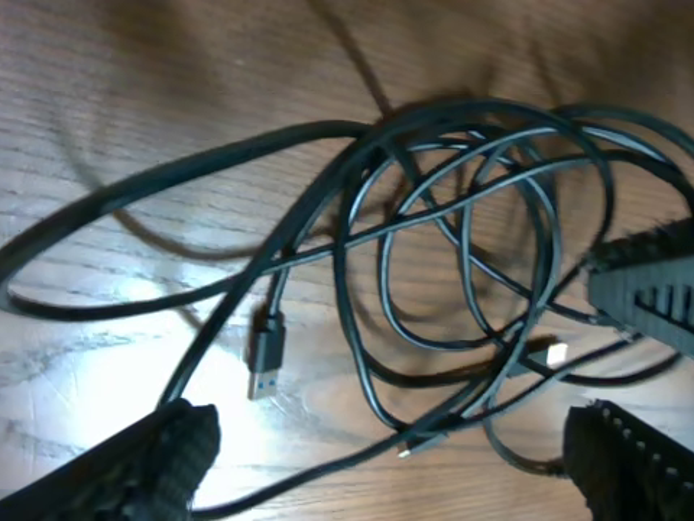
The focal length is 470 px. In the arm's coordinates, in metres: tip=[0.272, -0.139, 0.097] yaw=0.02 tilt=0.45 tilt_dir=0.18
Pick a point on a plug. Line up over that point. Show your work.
Plug: pixel (266, 342)
Spot straight below the gripper: (273, 253)
Error right in the image ≈ -0.007 m
Error up in the image ≈ -0.037 m
Image right, in the arm's axes = (cos(yaw), sin(yaw)) = (cos(0.02), sin(0.02)) = (1.000, 0.020)
Image up, in the arm's axes = (-sin(yaw), cos(yaw)) = (-0.020, 1.000)
Move = error right × image right + error up × image up = -0.007 × (1.000, 0.020) + (-0.037) × (-0.020, 1.000) = (-0.006, -0.037) m
New position = tip + move = (0.272, -0.139) + (-0.006, -0.037) = (0.266, -0.176) m
Distance to move = √((-0.006)² + (-0.037)²) = 0.037 m
Lined up already (within 0.02 m)? 0.037 ≥ 0.02, so no
